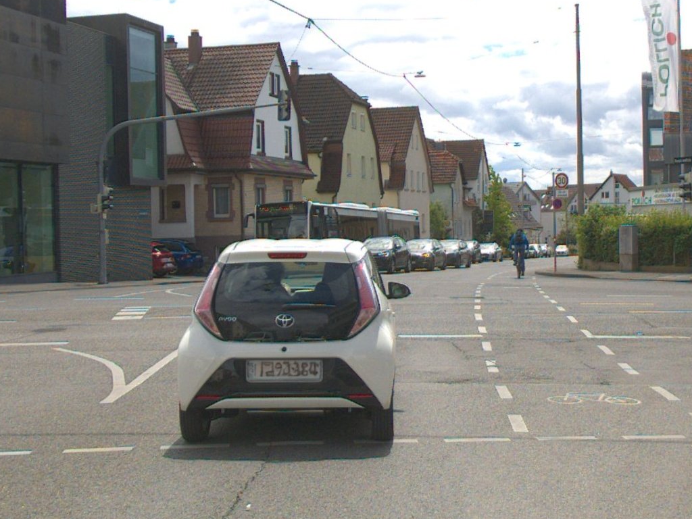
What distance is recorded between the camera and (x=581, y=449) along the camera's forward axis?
793cm

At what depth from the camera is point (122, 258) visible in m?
42.4

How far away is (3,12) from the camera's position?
3436 cm

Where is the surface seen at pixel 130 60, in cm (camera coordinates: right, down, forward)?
(-822, -724, 4208)

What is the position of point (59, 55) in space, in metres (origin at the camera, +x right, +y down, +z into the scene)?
(-9.64, -6.55, 37.24)

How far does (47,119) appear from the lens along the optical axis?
120ft

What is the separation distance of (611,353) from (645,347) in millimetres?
1085

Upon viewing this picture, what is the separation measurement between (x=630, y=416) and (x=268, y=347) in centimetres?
352

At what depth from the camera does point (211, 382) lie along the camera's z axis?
7.67 meters

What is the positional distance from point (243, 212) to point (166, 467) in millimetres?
45234

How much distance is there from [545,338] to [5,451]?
965cm

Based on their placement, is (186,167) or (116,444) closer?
(116,444)

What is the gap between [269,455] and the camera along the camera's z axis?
7.72 metres

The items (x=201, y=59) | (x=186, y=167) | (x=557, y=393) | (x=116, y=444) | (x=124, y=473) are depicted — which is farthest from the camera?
(x=201, y=59)

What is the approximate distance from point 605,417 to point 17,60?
2974cm

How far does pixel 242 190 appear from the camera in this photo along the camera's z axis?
52427mm

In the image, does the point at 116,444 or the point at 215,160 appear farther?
the point at 215,160

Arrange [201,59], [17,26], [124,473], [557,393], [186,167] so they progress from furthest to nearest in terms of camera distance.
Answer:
1. [201,59]
2. [186,167]
3. [17,26]
4. [557,393]
5. [124,473]

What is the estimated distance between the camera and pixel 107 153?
41332 mm

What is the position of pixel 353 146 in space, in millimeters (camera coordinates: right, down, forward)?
(446, -6737, 67943)

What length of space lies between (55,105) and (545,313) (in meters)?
22.8

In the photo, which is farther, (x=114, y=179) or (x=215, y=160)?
(x=215, y=160)

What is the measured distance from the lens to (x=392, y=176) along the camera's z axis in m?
79.6
